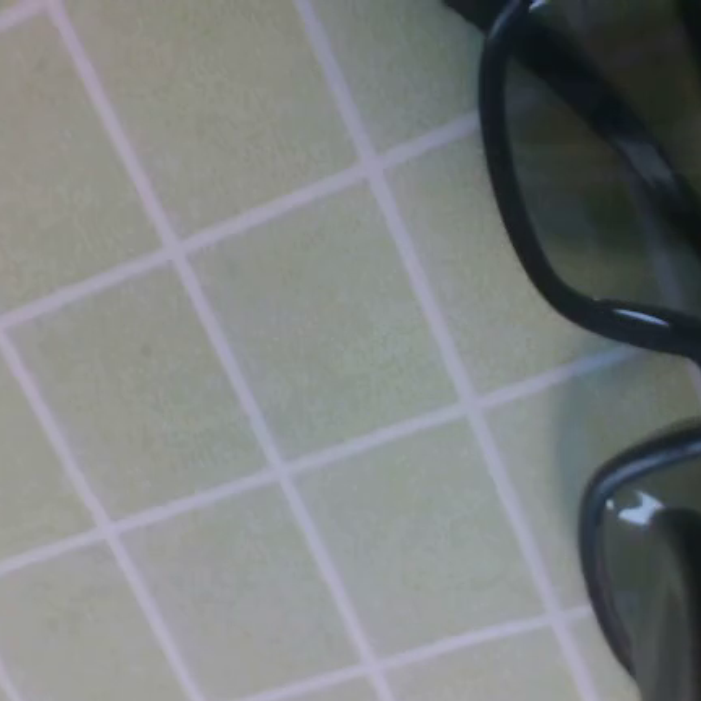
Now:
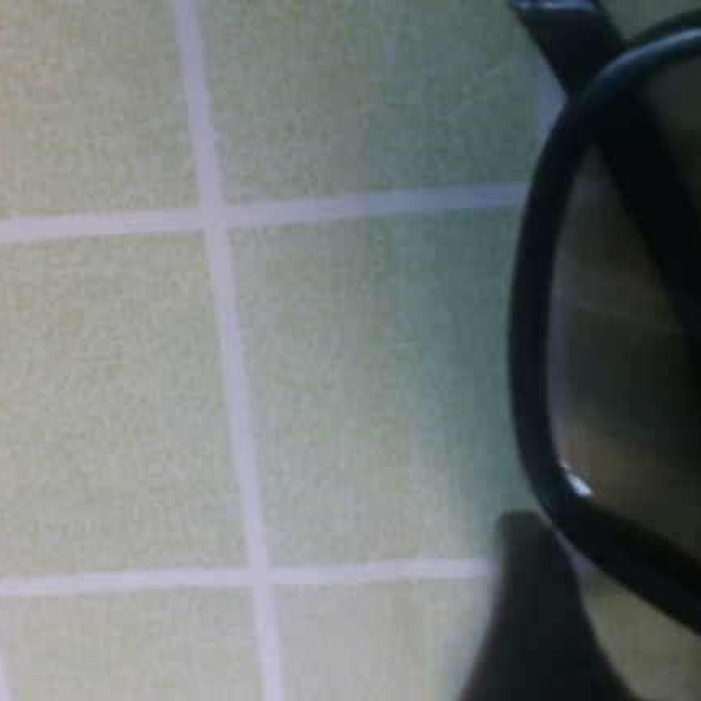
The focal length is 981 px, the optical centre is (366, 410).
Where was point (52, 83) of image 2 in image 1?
[246, 114]
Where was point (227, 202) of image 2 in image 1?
[378, 152]
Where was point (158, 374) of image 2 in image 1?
[362, 286]
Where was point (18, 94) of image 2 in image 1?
[227, 129]
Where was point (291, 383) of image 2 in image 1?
[453, 264]
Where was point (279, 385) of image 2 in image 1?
[445, 267]
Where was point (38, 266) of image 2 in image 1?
[267, 238]
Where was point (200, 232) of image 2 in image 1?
[365, 180]
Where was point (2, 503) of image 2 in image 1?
[284, 409]
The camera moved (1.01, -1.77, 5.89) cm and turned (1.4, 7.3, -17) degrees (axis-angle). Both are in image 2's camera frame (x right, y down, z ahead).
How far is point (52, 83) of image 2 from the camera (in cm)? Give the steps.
Same point in image 1: (246, 114)
Lens distortion: small
Corrected for the turn = (246, 114) rotated by (-1.4, -7.3, 17) degrees = (210, 94)
Shift in x = 210 - 52 = 158 px
Pixels from centre = 210 - 366 = -156 px
Depth = (focal length × move right - pixels from centre × move ahead) / shift = (981 × 1.01 - (-156) × 5.89) / 158 = (990.81 - (-918.84)) / 158 = 1909.65 / 158 = 12.1 cm
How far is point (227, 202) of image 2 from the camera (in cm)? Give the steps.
Same point in image 1: (378, 152)
Lens distortion: small
Corrected for the turn = (378, 152) rotated by (-1.4, -7.3, 17) degrees = (326, 173)
Shift in x = 326 - 227 = 99 px
Pixels from centre = 326 - 366 = -40 px
Depth = (focal length × move right - pixels from centre × move ahead) / shift = (981 × 1.01 - (-40) × 5.89) / 99 = (990.81 - (-235.6)) / 99 = 1226.41 / 99 = 12.4 cm
